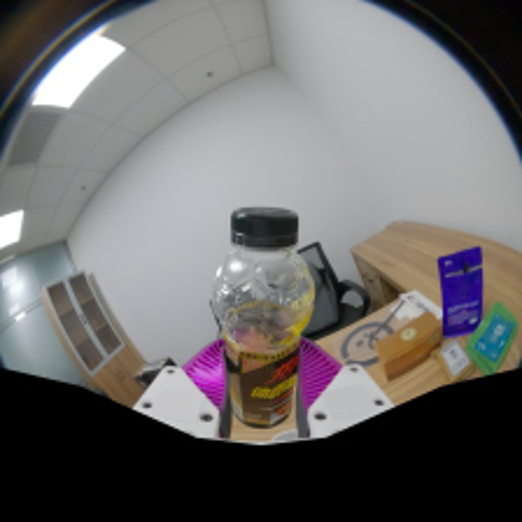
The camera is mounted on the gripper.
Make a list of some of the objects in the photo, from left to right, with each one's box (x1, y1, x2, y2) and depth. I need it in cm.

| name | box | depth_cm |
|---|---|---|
| black office chair | [298, 242, 371, 340] | 111.0 |
| small brown box | [375, 312, 443, 380] | 28.6 |

